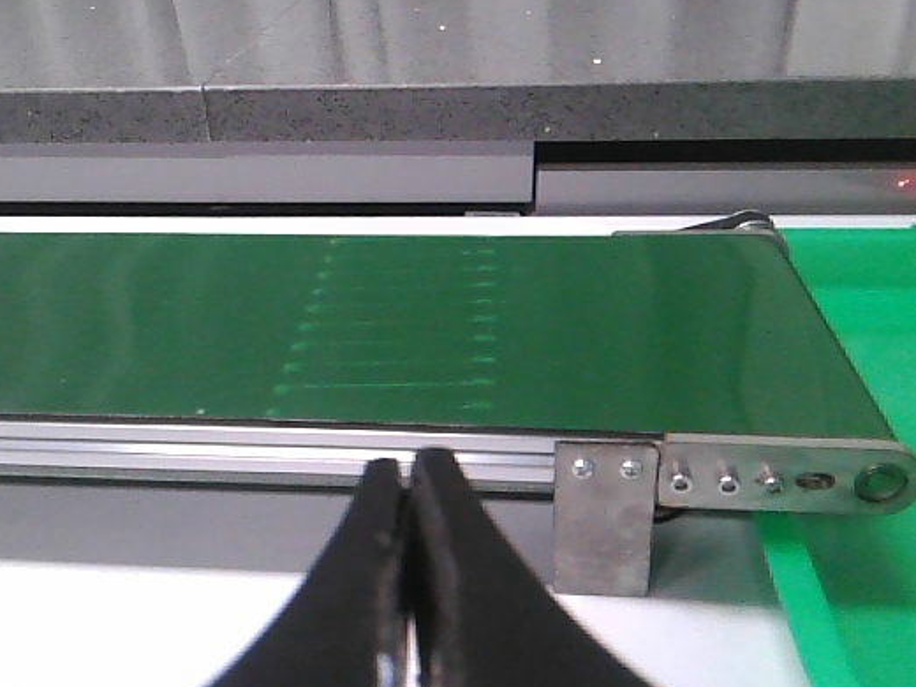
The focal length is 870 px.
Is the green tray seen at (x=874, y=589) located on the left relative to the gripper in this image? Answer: no
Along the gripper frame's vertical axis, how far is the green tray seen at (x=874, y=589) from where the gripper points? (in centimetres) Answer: 14.0 cm down
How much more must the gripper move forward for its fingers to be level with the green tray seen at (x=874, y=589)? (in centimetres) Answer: 15.7 cm
